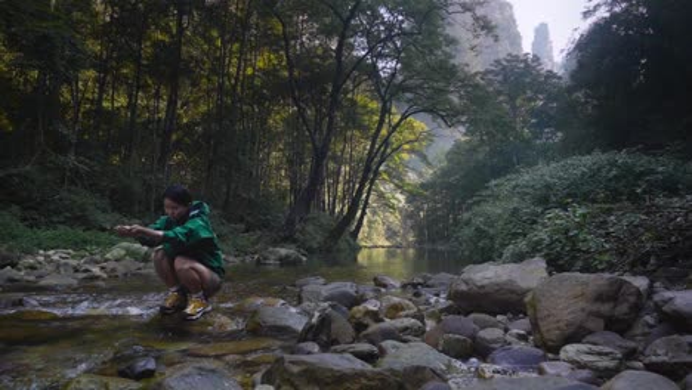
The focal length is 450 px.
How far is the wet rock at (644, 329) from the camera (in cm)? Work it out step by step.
Edge pixels: (655, 313), (633, 341)
True size ≈ 26.9 cm
Size in the image = √((655 - 633)² + (341 - 313)²) = 36 px
Distance = focal length × true size / size in the image = 450 × 26.9 / 36 = 336.2 cm
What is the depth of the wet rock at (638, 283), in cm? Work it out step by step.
Edge pixels: (623, 275), (647, 297)
True size ≈ 28.3 cm
Size in the image = √((647 - 623)² + (297 - 275)²) = 33 px
Distance = focal length × true size / size in the image = 450 × 28.3 / 33 = 385.9 cm
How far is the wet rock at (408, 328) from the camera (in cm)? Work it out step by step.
Edge pixels: (388, 322), (424, 326)
True size ≈ 31.9 cm
Size in the image = √((424 - 388)² + (326 - 322)²) = 36 px
Distance = focal length × true size / size in the image = 450 × 31.9 / 36 = 398.8 cm
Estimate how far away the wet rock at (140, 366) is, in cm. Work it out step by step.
Edge pixels: (118, 373), (156, 364)
True size ≈ 23.1 cm
Size in the image = √((156 - 118)² + (373 - 364)²) = 39 px
Distance = focal length × true size / size in the image = 450 × 23.1 / 39 = 266.5 cm
